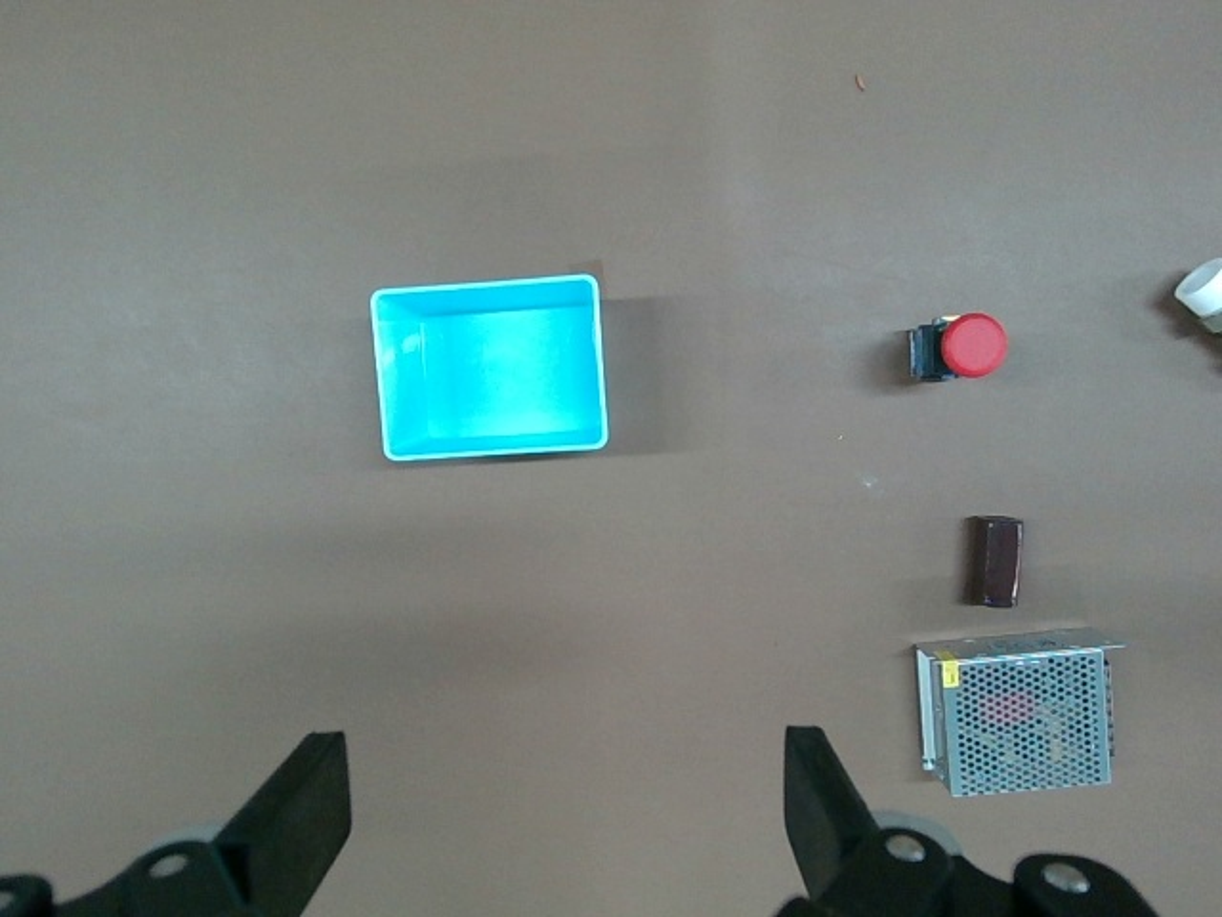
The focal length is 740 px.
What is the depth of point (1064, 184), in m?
0.508
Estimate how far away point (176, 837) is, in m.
0.582
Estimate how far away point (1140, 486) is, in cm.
52.5
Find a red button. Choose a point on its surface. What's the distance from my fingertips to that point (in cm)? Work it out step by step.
Where the fingertips would meet: at (570, 746), depth ≈ 16.4 cm
Red button: at (974, 342), depth ≈ 44.7 cm
Ahead = object depth - fingertip depth = 44.7 - 16.4 = 28.3 cm
Right of the fingertips ≈ 22.7 cm
Down from the fingertips ≈ -13.7 cm
Total distance = sqrt(ahead^2 + right^2 + down^2) = sqrt(28.3^2 + 22.7^2 + (-13.7)^2) = 38.8 cm
